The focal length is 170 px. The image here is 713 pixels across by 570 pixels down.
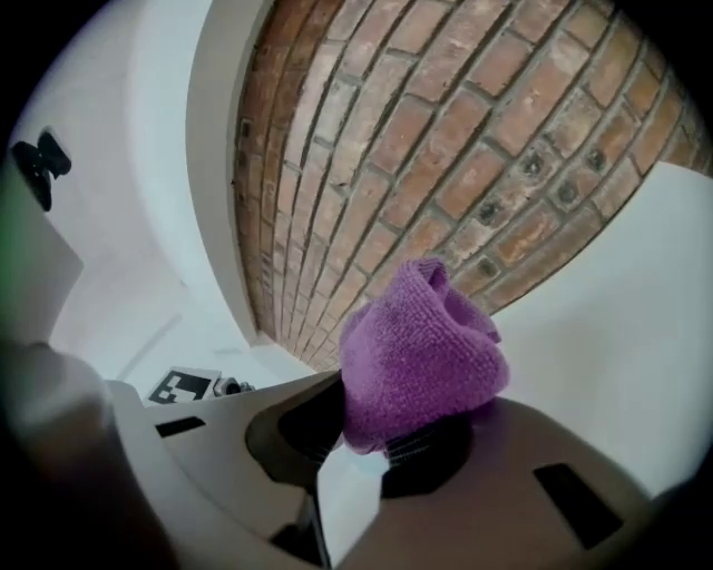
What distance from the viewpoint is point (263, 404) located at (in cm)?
5.1

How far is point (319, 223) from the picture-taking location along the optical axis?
0.345 meters

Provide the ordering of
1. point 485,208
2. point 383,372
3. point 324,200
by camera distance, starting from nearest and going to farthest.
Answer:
point 383,372, point 485,208, point 324,200

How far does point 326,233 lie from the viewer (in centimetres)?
35.2

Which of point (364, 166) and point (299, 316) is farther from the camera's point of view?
point (299, 316)

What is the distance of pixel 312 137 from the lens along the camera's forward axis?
234 millimetres

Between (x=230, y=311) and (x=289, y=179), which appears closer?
(x=289, y=179)

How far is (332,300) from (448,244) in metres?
0.344

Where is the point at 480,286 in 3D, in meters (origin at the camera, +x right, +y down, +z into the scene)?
(0.218, -0.003, 0.268)

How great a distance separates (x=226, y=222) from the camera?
399 mm

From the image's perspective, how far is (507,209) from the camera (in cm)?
18.1

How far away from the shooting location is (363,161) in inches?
9.14

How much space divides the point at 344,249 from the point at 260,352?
3.820 ft

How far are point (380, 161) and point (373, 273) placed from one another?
213mm

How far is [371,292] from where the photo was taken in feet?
1.310

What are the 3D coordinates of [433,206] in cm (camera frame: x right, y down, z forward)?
(11.3, -12.5, 23.1)

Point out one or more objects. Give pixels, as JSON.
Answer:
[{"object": "table", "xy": [624, 335]}, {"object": "cloth", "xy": [421, 350]}]

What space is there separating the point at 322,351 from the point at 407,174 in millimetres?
801
